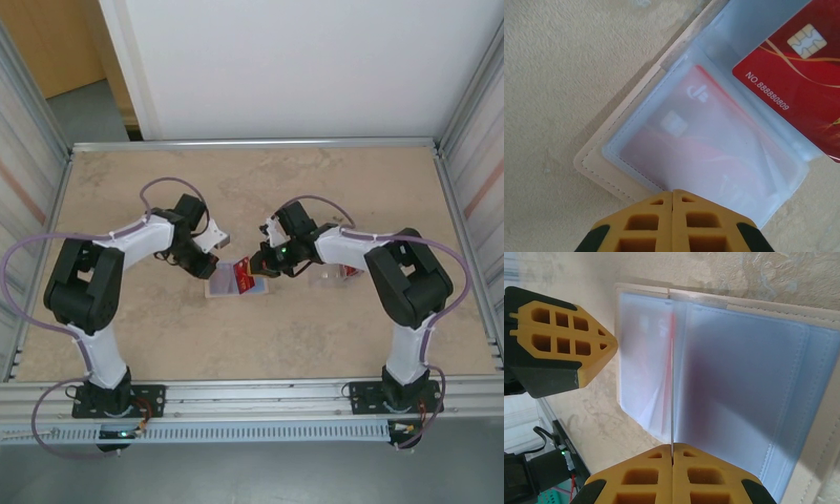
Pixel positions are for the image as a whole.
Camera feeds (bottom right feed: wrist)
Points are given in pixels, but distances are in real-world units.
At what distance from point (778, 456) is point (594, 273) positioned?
0.205 m

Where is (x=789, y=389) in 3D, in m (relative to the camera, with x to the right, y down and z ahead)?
(0.050, 0.005, 0.091)

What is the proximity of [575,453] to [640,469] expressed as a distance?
39.2cm

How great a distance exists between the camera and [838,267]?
0.233 feet

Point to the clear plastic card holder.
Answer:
(746, 382)

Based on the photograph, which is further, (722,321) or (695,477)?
(722,321)

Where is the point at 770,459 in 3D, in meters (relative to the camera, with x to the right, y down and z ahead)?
(0.047, 0.040, 0.105)

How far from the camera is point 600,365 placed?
0.151m

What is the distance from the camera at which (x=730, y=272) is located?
0.327 feet

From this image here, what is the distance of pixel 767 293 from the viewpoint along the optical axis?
89 millimetres

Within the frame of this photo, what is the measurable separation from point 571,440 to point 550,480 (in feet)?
0.239

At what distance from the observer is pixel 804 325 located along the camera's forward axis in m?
0.082

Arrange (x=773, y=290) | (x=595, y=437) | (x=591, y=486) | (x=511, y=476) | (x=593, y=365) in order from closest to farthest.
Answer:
1. (x=591, y=486)
2. (x=773, y=290)
3. (x=593, y=365)
4. (x=595, y=437)
5. (x=511, y=476)

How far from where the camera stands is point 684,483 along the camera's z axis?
0.062m

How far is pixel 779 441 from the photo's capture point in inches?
3.92

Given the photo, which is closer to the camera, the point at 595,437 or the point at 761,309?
the point at 761,309

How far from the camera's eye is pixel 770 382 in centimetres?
9.6

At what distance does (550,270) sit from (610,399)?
0.669 feet
